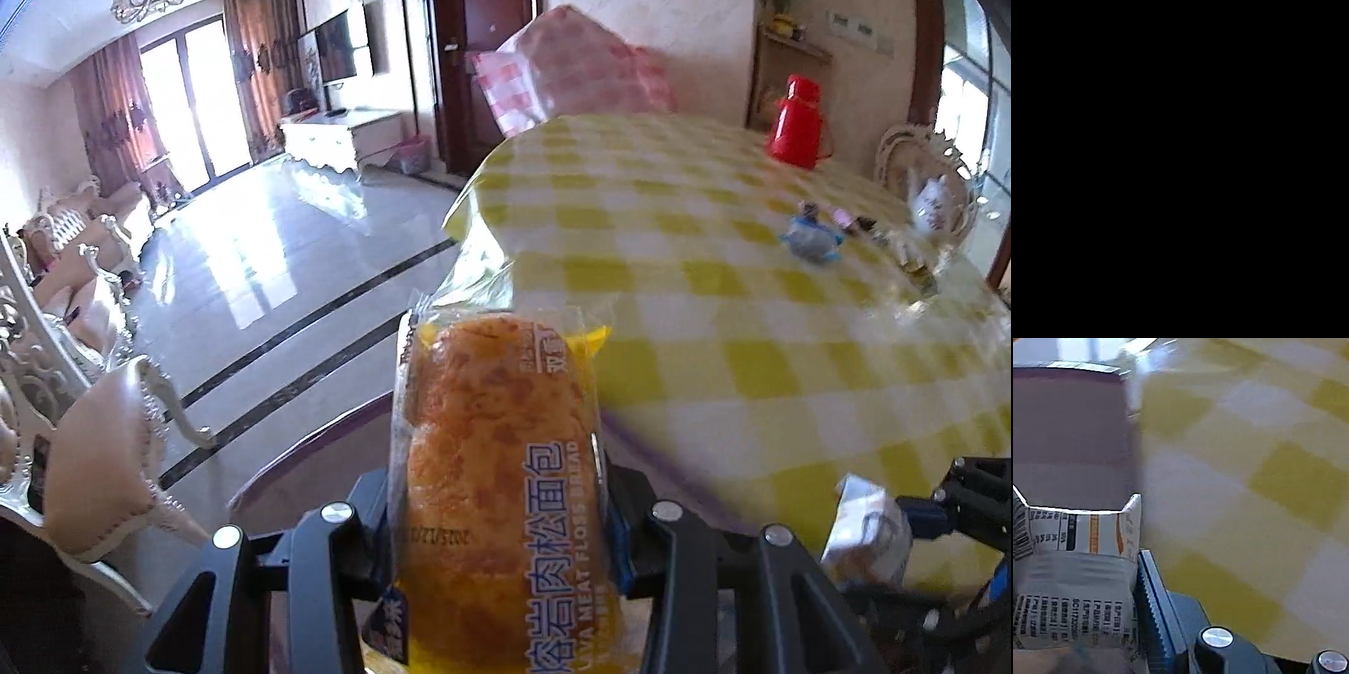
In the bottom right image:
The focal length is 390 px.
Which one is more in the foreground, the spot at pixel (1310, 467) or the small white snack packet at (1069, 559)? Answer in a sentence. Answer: In this photo, of the spot at pixel (1310, 467) and the small white snack packet at (1069, 559), the one closer to the camera is the small white snack packet at (1069, 559).
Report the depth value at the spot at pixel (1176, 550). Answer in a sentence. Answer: The spot at pixel (1176, 550) lies at roughly 8.1 inches from the camera.
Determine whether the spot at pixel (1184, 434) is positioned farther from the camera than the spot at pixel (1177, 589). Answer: yep
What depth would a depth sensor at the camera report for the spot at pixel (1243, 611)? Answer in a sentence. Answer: The spot at pixel (1243, 611) has a depth from the camera of 7.3 inches.
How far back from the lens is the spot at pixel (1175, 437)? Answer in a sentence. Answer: The camera's distance to the spot at pixel (1175, 437) comes out to 10.3 inches.
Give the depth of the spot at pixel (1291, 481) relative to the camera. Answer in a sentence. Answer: Relative to the camera, the spot at pixel (1291, 481) sits at a depth of 9.5 inches.
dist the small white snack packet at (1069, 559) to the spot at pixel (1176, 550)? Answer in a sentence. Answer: The distance from the small white snack packet at (1069, 559) to the spot at pixel (1176, 550) is 4.1 inches.
